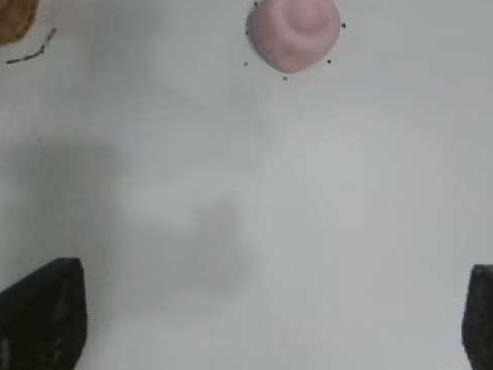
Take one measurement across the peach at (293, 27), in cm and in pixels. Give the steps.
Physical size ~ 5.8 cm
Opposite edges: (255, 50), (334, 5)
Size in the image = sqrt((334 - 255)**2 + (50 - 5)**2) = 91 px
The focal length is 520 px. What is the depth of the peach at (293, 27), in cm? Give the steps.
Depth = focal length * physical size / size in the image = 520 * 5.8 / 91 = 33.1 cm
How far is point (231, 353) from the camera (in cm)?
32.5
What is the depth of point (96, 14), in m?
0.358
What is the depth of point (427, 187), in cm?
33.0
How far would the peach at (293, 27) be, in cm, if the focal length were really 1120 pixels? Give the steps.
Depth = focal length * physical size / size in the image = 1120 * 5.8 / 91 = 71.4 cm
